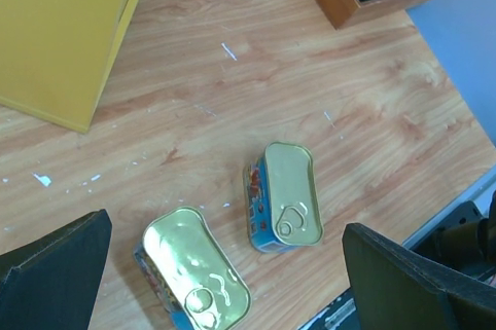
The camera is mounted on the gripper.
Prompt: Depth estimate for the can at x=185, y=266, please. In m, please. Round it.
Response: 0.31

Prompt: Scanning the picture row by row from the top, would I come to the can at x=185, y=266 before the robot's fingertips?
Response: no

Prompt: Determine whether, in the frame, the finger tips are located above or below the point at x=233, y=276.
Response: above

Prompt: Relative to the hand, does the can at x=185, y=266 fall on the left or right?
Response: left

